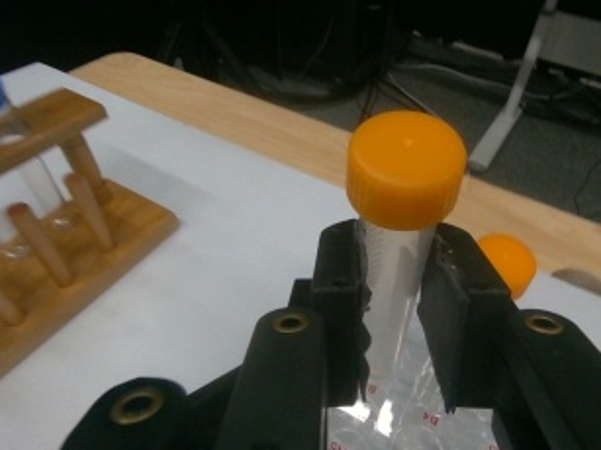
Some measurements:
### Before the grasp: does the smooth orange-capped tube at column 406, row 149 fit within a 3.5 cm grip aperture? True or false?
true

